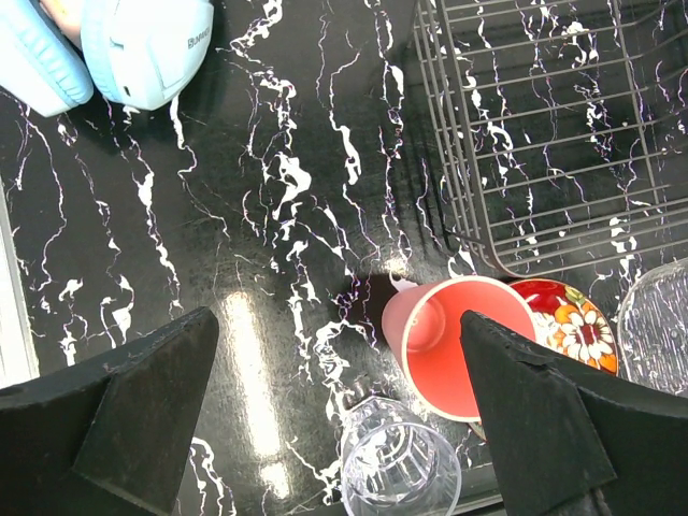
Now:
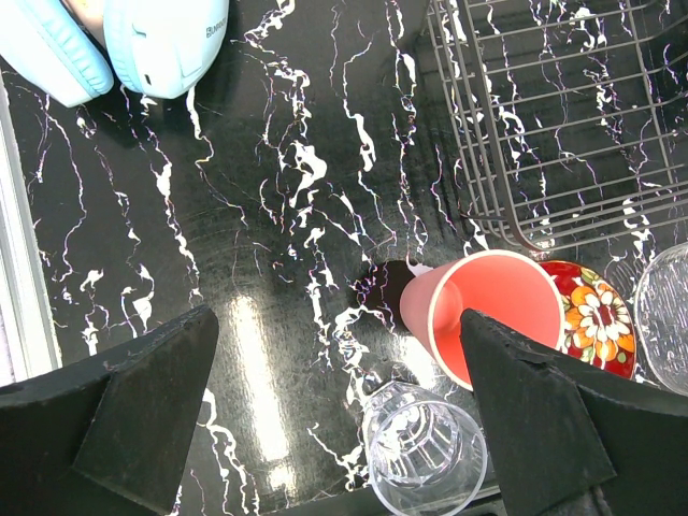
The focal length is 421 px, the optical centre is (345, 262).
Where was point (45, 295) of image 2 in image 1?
[23, 303]
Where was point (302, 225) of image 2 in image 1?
[285, 237]
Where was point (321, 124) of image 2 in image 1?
[307, 135]
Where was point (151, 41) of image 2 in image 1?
[129, 53]
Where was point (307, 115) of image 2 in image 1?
[293, 126]
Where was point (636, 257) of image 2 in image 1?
[622, 276]
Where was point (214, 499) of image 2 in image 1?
[190, 511]
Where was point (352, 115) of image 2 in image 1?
[337, 127]
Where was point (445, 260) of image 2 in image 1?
[429, 276]
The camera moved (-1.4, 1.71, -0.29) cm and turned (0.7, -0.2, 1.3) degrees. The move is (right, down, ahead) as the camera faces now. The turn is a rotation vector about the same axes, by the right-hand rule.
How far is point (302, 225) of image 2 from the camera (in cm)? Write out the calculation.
Match in image 1: (285, 237)
Lens distortion: small
With the camera's turn undone = (285, 237) rotated by (-0.7, 0.2, -1.3) degrees = (286, 244)
Disparity in y = 244 − 225 = 19 px
Pixels from centre = 244 − 262 = -18 px
Depth = (focal length × move down − pixels from centre × move ahead) ÷ disparity = (421 × 1.71 − (-18) × (-0.29)) ÷ 19 = (719.91 − 5.22) ÷ 19 = 714.69 ÷ 19 = 37.6 cm
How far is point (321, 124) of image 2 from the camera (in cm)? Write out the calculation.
Match in image 1: (307, 135)
Lens distortion: small
With the camera's turn undone = (307, 135) rotated by (-0.7, 0.2, -1.3) degrees = (306, 142)
Disparity in y = 142 − 124 = 18 px
Pixels from centre = 142 − 262 = -120 px
Depth = (focal length × move down − pixels from centre × move ahead) ÷ disparity = (421 × 1.71 − (-120) × (-0.29)) ÷ 18 = (719.91 − 34.8) ÷ 18 = 685.11 ÷ 18 = 38.1 cm
